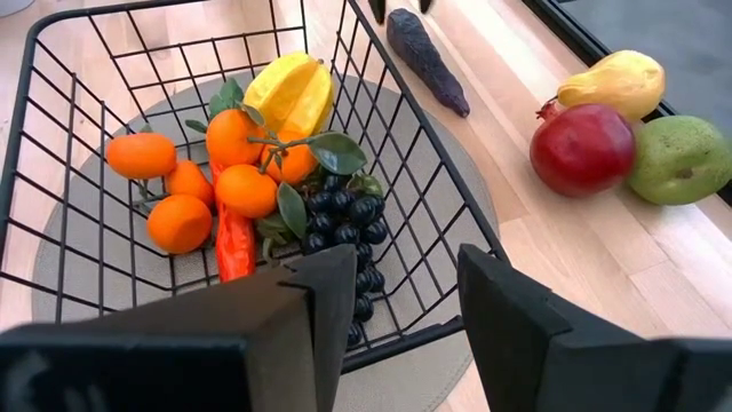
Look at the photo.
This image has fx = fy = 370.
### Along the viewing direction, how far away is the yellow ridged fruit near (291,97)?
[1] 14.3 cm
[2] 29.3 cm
2

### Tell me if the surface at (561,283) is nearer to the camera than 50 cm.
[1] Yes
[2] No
1

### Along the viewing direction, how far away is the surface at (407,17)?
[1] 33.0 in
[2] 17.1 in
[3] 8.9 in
2

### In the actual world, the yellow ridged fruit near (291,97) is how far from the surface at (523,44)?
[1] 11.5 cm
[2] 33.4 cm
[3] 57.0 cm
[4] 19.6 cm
2

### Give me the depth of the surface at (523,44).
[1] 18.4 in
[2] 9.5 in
1

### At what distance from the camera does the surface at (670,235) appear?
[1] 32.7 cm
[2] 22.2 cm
1

